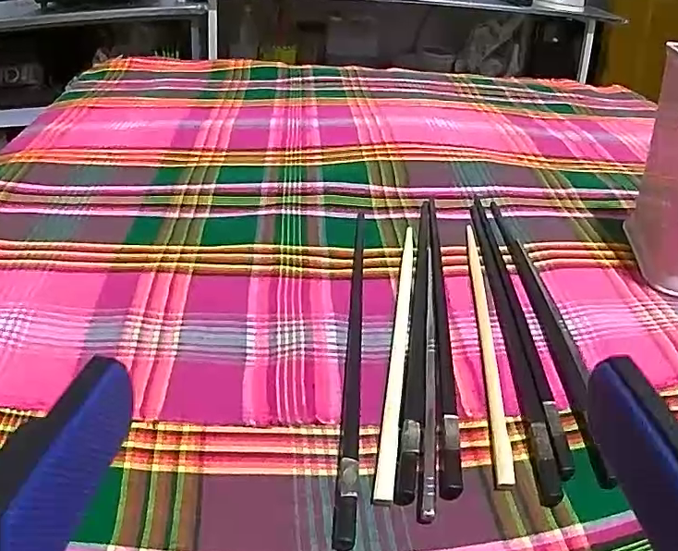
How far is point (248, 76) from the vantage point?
624mm

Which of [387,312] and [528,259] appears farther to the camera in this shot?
[528,259]

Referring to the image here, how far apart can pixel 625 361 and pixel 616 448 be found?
0.017 m

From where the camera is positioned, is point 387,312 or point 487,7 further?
point 487,7

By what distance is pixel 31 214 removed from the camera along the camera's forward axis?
0.347 m

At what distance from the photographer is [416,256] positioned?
1.099 ft

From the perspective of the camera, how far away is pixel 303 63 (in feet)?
5.188

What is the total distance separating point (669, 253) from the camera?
30.6 centimetres

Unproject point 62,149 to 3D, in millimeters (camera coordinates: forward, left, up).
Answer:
(429, 233, 99)

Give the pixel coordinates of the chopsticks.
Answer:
(444, 360)

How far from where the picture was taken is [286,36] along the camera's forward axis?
5.024 ft

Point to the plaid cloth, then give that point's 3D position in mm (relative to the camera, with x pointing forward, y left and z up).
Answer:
(181, 267), at (311, 88, 3)

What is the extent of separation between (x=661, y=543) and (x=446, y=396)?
0.556 ft

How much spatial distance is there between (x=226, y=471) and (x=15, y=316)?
14.7 centimetres

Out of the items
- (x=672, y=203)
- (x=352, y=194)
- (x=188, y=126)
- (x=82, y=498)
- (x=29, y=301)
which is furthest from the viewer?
(x=188, y=126)

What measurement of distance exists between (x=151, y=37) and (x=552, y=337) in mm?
1259

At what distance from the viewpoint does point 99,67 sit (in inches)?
25.37

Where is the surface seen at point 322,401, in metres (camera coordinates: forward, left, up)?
(0.241, 0.007, -0.054)

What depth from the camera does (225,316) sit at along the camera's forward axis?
11.15 inches
